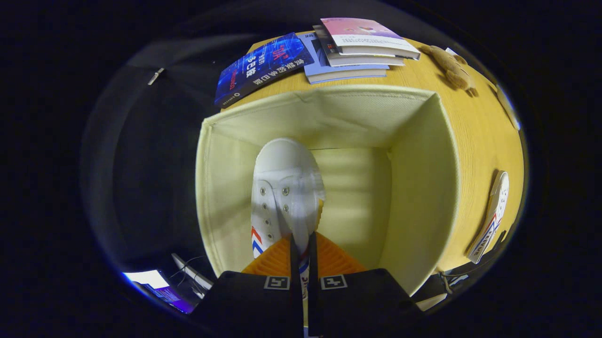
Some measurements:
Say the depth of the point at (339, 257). Approx. 3.6 inches
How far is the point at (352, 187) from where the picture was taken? Approx. 9.3 inches
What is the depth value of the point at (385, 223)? Approx. 8.6 inches
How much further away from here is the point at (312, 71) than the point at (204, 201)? Approx. 4.6 inches
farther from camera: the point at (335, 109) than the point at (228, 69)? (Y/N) N
